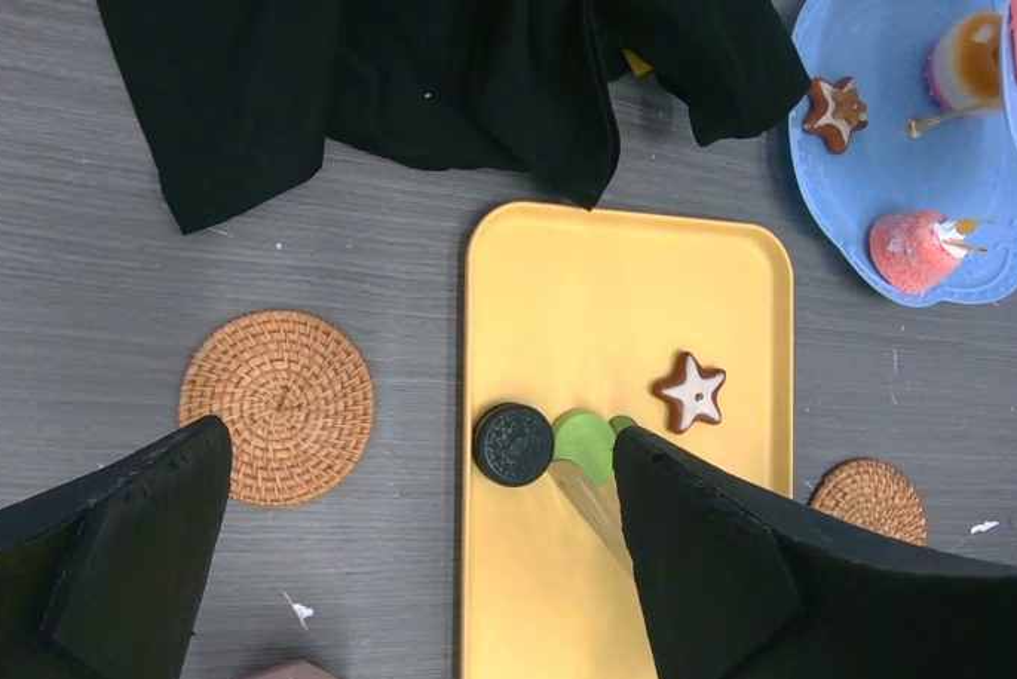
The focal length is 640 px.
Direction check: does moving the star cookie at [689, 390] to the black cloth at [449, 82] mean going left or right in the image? Left.
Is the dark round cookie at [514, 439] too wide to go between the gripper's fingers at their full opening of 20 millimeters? Yes.
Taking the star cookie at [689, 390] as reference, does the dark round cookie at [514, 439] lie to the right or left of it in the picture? Left.
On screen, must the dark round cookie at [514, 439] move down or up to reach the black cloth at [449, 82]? Up.
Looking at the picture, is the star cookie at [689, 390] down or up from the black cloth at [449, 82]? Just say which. Down.
